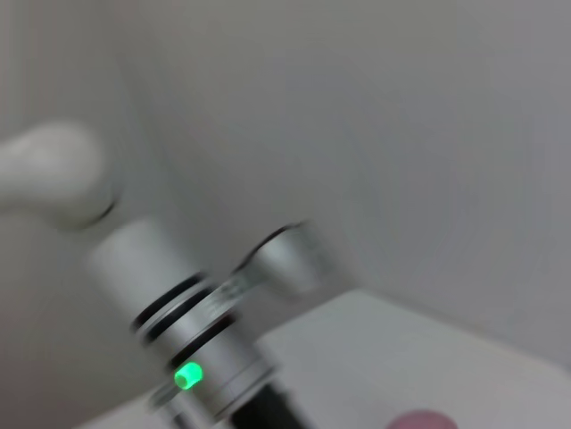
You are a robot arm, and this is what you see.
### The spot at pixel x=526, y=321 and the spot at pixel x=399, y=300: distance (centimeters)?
22.4 centimeters.

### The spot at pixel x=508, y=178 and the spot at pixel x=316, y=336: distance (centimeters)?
35.0 centimeters.

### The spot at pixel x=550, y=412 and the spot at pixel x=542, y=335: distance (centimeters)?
10.7 centimeters.

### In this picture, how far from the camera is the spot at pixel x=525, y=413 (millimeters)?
523 millimeters.

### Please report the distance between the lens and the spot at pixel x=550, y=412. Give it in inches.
20.2 inches.

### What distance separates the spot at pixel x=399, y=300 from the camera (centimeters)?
81.2 centimeters.

